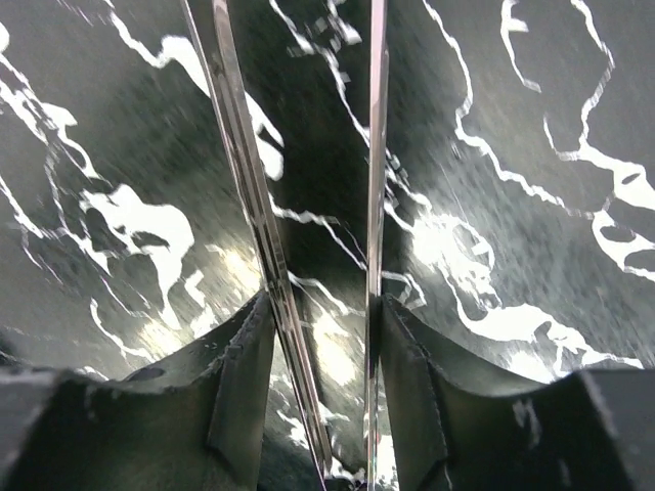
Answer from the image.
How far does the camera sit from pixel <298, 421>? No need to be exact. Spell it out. one hundred seventy-four millimetres
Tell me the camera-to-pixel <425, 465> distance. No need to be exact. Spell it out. sixty-seven millimetres
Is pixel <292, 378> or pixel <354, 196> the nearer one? pixel <354, 196>
